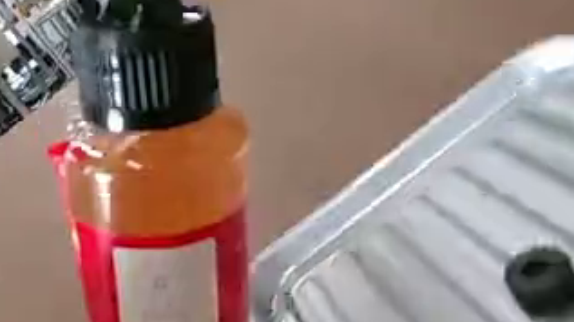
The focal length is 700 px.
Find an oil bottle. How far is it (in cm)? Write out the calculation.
Position in the image: (151, 165)
Edges: (64, 183), (245, 180)
Size in the image = sqrt((245 - 64)**2 + (183 - 180)**2) = 181 px
Real size ~ 2.9 cm
Distance from the camera = focal length * real size / size in the image = 700 * 2.9 / 181 = 11.2 cm
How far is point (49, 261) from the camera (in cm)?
56.7
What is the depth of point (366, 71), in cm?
48.1
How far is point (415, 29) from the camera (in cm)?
48.6
